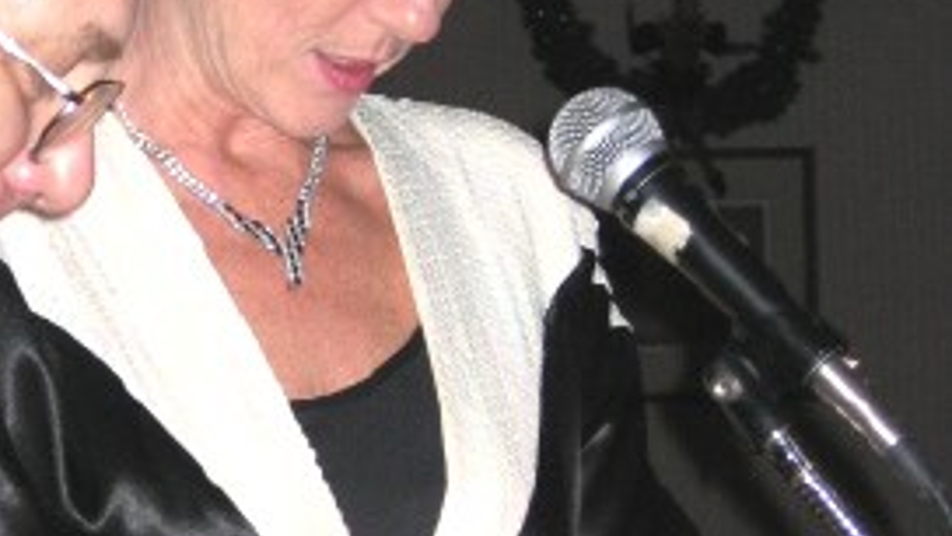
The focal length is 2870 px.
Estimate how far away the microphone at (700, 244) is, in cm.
162.7
